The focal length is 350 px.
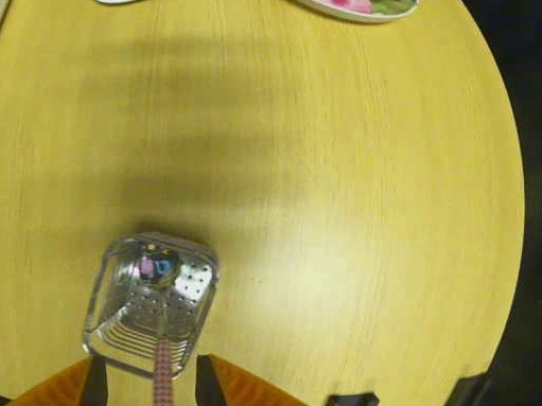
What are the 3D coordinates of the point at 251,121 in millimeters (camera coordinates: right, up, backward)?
(-14, 86, -316)

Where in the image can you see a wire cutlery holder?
(152, 305)

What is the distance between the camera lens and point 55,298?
288 mm

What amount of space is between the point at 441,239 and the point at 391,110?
14.6cm

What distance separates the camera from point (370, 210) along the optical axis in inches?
12.35

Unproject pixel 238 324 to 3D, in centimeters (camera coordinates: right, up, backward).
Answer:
(-2.5, -12.6, -29.9)

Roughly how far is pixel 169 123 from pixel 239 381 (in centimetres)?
26.9

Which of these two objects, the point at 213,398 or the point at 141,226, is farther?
the point at 141,226

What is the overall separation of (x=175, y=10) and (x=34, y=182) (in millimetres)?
273

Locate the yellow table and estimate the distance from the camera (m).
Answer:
(313, 183), 0.312 m

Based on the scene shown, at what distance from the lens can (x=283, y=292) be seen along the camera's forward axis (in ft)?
0.996

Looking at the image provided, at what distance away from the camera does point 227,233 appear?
0.999ft

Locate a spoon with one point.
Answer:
(161, 385)

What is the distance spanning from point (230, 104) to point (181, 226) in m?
0.139

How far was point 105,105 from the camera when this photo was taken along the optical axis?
310 mm

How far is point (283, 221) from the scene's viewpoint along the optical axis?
1.010ft

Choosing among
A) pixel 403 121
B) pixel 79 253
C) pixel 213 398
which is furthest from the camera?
pixel 403 121

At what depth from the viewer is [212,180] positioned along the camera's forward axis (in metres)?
0.308

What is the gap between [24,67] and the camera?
12.08 inches
